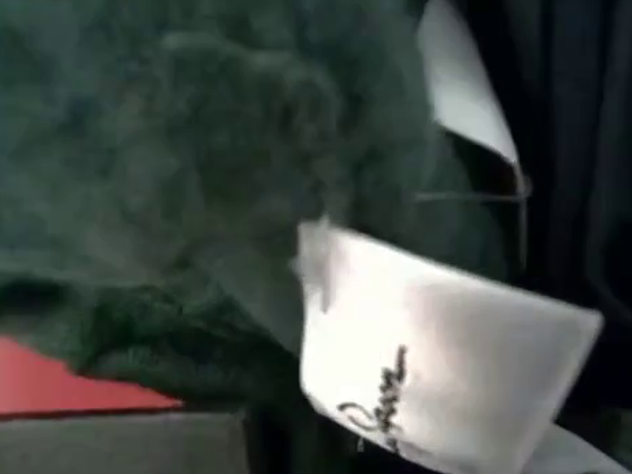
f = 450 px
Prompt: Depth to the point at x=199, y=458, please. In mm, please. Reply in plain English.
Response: It's 36 millimetres away.

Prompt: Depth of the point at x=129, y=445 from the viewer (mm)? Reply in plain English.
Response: The point at x=129, y=445 sits about 36 millimetres away.

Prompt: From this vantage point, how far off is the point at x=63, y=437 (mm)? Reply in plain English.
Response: Its depth is about 35 millimetres.

